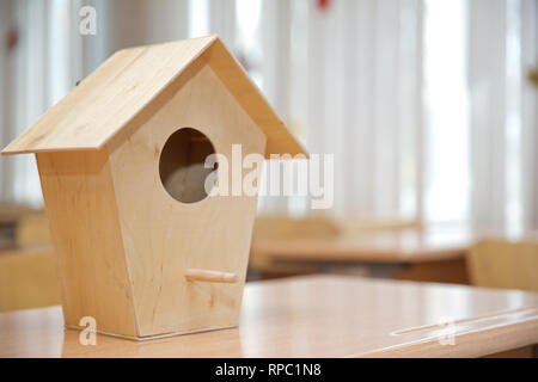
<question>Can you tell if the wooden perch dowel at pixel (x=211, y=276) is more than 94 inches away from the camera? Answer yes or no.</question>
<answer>No.</answer>
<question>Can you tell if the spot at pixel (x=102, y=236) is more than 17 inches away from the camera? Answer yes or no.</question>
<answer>Yes.</answer>
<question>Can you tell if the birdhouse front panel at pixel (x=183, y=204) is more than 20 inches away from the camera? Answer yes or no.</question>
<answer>Yes.</answer>
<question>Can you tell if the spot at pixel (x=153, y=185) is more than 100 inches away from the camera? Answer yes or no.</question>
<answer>No.</answer>
